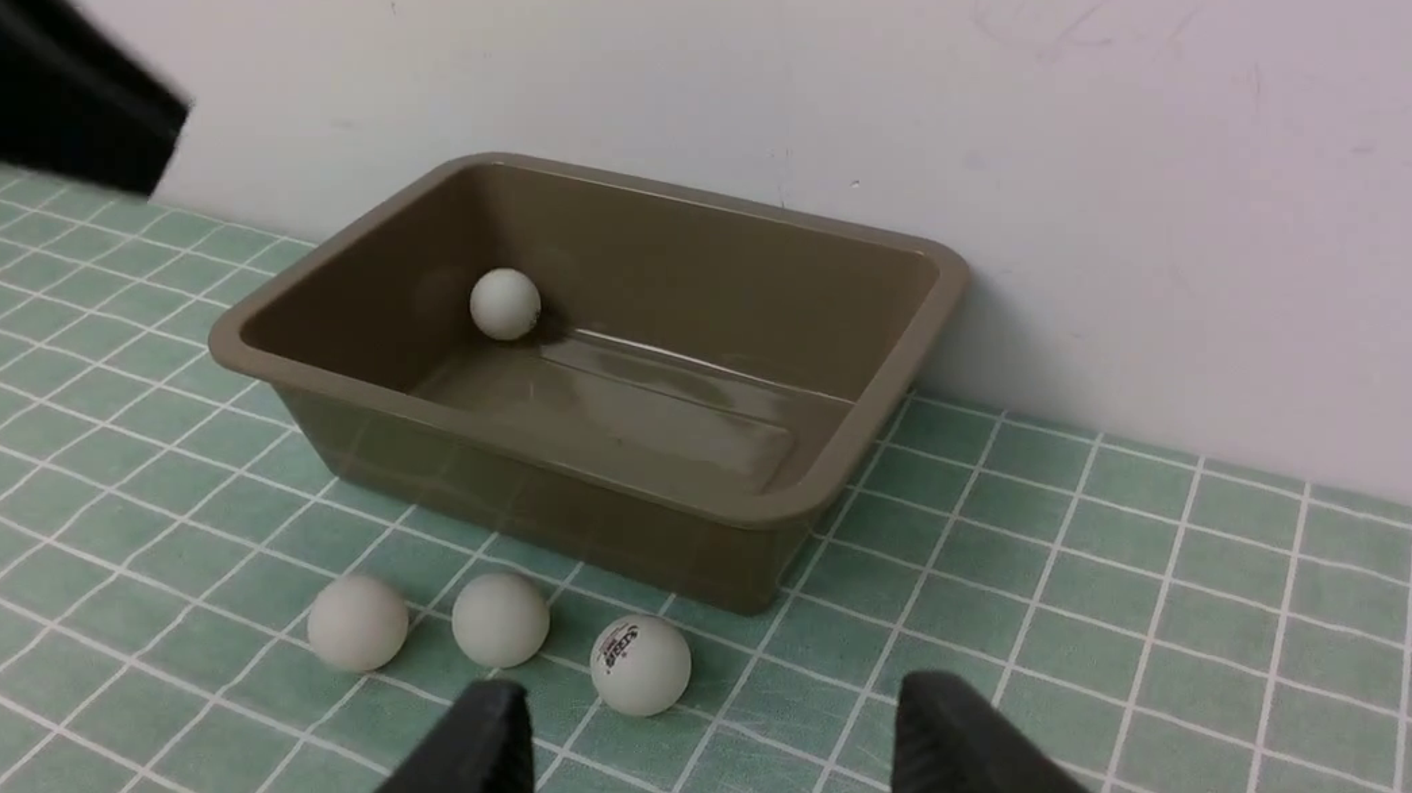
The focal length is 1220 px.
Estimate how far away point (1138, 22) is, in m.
0.51
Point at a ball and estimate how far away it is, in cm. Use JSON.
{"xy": [497, 608], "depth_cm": 50.3}
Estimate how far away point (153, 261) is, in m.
0.85
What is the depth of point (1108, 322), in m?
0.60
